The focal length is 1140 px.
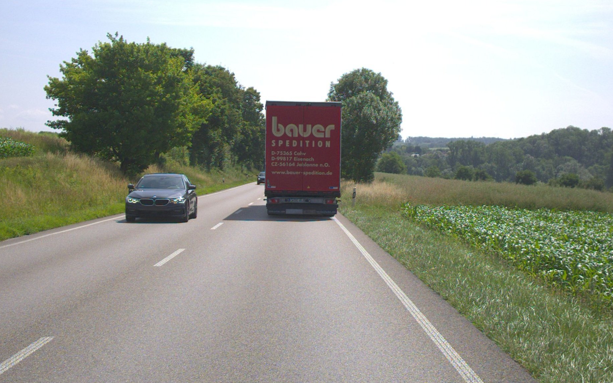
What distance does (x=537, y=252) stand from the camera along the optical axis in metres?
26.4

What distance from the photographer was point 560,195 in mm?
59273

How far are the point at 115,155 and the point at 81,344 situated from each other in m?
58.7

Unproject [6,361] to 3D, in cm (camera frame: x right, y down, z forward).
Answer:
(-238, 134, 900)

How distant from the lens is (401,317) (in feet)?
39.5

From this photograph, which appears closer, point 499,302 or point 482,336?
point 482,336

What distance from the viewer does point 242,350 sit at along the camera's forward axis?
9774mm

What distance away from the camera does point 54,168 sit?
49.6 m

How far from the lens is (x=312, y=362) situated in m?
9.20

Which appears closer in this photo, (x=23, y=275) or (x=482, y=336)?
(x=482, y=336)

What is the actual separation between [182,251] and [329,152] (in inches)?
659

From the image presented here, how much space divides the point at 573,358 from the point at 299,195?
3206cm

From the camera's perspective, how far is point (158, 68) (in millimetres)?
64419

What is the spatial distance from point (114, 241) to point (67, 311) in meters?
12.1

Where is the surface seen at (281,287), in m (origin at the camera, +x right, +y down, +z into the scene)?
(-0.33, 1.24, 14.80)

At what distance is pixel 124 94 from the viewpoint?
2586 inches

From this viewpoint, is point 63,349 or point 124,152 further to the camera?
point 124,152

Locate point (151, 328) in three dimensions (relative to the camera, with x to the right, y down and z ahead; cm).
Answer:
(-151, 133, 1111)

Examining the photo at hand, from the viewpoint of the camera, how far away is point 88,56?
6682cm

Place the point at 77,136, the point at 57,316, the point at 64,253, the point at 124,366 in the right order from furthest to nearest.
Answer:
the point at 77,136
the point at 64,253
the point at 57,316
the point at 124,366

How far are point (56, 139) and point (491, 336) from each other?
179ft

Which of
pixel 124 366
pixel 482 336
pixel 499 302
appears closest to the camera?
pixel 124 366

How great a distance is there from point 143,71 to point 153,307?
53.3 metres
